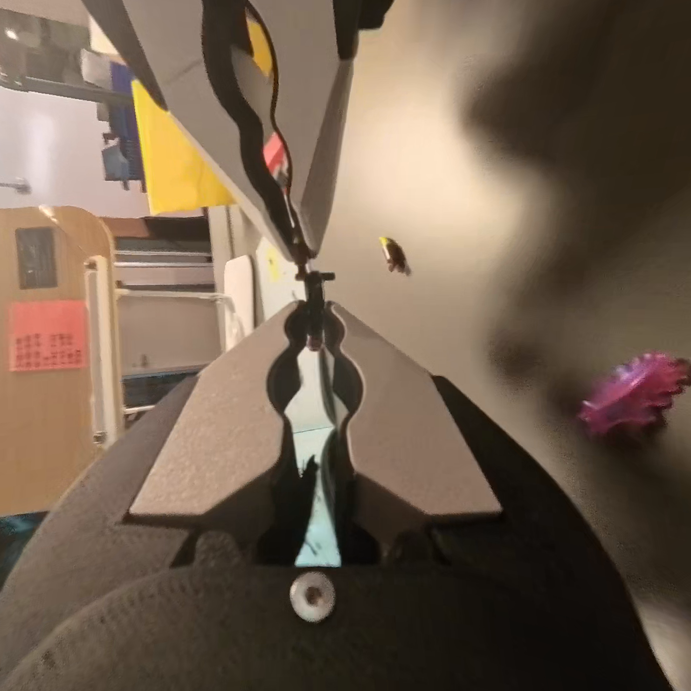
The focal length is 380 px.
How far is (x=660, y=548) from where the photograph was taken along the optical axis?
9.7 centimetres

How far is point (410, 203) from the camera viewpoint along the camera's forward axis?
17.0 centimetres

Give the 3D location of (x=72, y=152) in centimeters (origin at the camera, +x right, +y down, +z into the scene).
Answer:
(-333.6, -236.6, 432.0)

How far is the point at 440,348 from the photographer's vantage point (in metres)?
0.159

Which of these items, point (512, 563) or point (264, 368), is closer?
point (512, 563)

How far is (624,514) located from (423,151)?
0.143 m

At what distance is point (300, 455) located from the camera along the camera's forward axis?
0.286 metres

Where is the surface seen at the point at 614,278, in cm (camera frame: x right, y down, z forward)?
(6.8, -1.7, 10.1)

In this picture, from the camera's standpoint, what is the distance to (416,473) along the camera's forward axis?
7.3cm

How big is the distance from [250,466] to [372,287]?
0.145 metres

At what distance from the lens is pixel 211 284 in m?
4.218

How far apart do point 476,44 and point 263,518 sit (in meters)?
0.163

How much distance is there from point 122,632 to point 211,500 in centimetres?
2.2

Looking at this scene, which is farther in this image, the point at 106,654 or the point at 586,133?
the point at 586,133

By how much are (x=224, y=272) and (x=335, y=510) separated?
41.8cm

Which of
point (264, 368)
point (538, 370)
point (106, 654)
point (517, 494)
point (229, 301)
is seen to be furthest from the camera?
point (229, 301)

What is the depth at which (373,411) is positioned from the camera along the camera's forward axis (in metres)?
0.086

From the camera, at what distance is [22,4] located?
13.627ft

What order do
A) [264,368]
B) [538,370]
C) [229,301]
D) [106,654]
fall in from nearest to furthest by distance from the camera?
[106,654] → [264,368] → [538,370] → [229,301]

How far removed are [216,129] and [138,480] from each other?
0.353ft

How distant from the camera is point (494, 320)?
135 millimetres

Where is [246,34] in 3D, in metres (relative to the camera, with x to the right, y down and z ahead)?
(-0.037, -0.114, 0.134)

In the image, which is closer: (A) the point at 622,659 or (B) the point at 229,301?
(A) the point at 622,659
